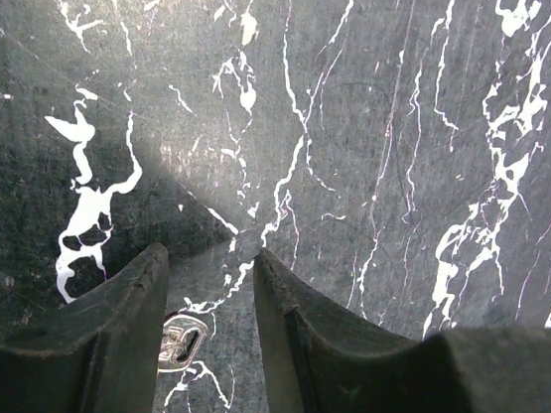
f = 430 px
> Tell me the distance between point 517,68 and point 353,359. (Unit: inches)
8.5
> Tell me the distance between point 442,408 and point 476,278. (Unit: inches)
10.1
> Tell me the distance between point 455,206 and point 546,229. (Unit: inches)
4.0
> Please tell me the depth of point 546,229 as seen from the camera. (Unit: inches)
11.5
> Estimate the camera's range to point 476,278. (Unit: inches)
10.6
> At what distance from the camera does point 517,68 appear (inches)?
8.5
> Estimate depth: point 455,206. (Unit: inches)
9.1
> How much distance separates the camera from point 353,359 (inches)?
1.8
